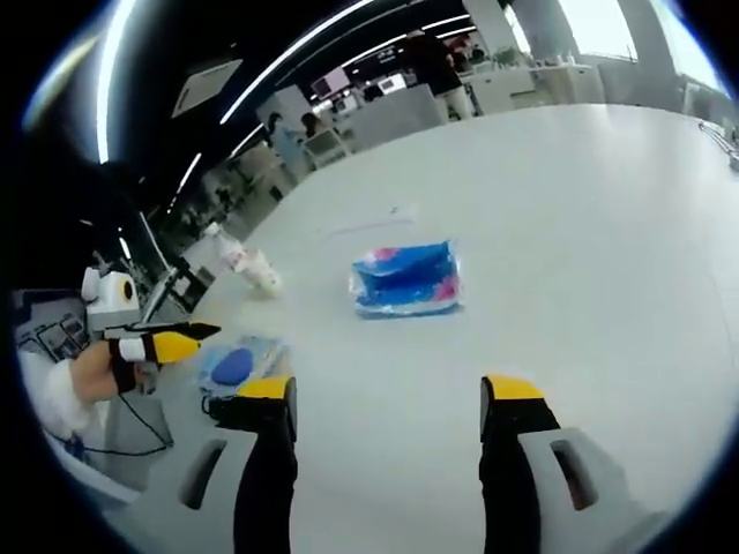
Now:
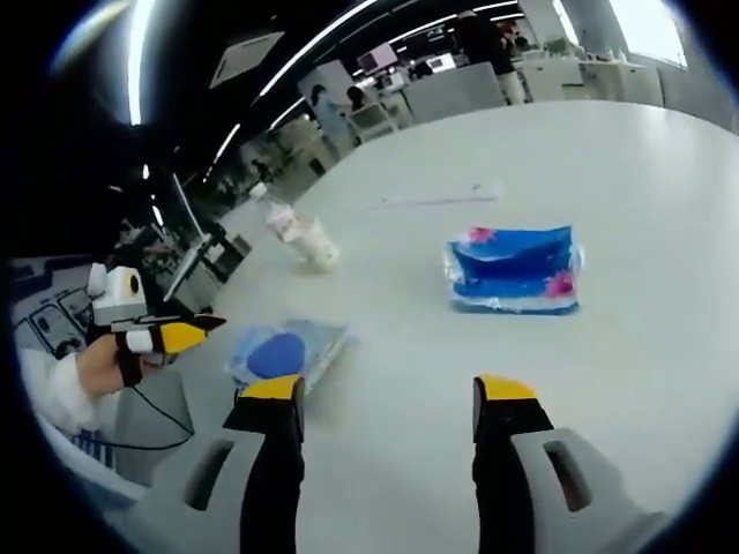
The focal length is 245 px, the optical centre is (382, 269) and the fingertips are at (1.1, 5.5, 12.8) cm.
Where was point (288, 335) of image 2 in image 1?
[241, 350]
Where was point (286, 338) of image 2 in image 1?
[241, 352]
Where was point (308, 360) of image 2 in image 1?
[254, 368]
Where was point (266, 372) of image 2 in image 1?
[227, 380]
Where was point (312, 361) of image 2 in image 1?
[256, 369]
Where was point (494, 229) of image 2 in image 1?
[398, 247]
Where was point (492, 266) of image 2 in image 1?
[391, 279]
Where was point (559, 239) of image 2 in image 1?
[440, 251]
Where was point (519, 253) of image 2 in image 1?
[408, 266]
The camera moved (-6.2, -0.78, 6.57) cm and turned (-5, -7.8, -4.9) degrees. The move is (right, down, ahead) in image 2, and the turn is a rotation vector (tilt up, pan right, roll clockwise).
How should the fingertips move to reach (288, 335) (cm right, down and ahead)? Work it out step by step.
Match in image 1: (241, 350)
Lens distortion: too large to triangulate
Depth by eye: about 30.1 cm
Right of the camera: about -12.6 cm
Down from the camera: about 8.8 cm
Offset = (right, down, depth) - fingertips = (-12.6, 8.8, 30.1) - (1.1, 5.5, 12.8) = (-13.7, 3.3, 17.3) cm
Between the fingers? no
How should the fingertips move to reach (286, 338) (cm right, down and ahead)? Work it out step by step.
Match in image 1: (241, 352)
Lens distortion: too large to triangulate
Depth by eye: about 29.6 cm
Right of the camera: about -12.6 cm
Down from the camera: about 9.1 cm
Offset = (right, down, depth) - fingertips = (-12.6, 9.1, 29.6) - (1.1, 5.5, 12.8) = (-13.7, 3.6, 16.8) cm
Between the fingers? no
